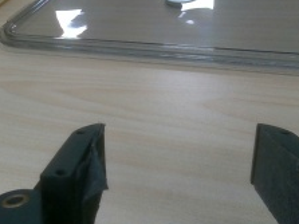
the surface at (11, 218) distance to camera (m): 0.060
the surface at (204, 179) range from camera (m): 0.167
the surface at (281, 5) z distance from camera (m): 0.326
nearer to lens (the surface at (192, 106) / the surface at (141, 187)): surface at (141, 187)
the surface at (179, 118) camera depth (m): 0.205
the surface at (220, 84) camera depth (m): 0.229
